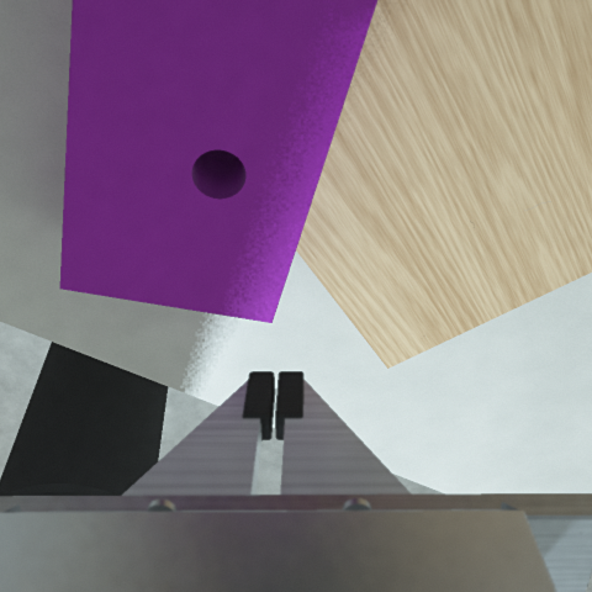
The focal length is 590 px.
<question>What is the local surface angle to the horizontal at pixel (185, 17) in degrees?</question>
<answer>around 0 deg</answer>
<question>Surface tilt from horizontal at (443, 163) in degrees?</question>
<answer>around 0 deg</answer>
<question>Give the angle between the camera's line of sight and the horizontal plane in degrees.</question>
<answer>around 52 deg</answer>
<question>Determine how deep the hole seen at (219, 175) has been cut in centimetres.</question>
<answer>around 2.9 centimetres</answer>
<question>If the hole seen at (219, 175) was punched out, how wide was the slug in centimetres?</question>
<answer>around 1.8 centimetres</answer>
